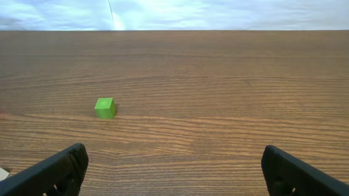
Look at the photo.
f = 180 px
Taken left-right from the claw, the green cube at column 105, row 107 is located 5 in left.
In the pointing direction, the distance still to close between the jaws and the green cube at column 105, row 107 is 8 in.
